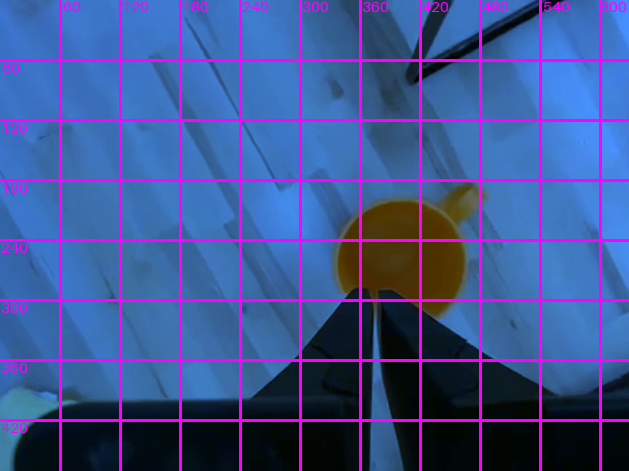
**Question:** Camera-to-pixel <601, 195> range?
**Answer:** I'd say 13.3 in.

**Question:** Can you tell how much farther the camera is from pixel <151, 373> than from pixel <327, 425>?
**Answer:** by 14.0 in

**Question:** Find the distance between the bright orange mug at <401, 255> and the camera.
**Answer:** 14.0 in or so.

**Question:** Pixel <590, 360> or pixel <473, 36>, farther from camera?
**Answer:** Pixel <590, 360> sits farther back.

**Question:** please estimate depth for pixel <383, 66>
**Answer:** Somewhere near 13.7 in.

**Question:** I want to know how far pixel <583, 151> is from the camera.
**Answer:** 13.2 in.

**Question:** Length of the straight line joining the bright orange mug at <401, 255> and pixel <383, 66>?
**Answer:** Around 6.2 in.

